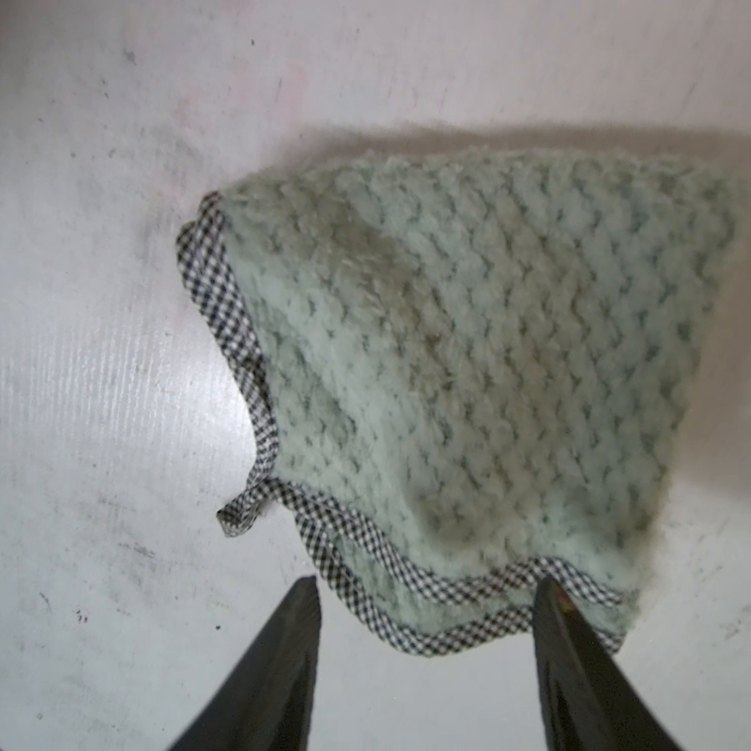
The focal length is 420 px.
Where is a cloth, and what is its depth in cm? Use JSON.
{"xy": [467, 358], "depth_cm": 9.9}
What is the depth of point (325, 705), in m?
0.173
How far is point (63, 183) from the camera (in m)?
0.138
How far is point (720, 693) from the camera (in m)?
0.132
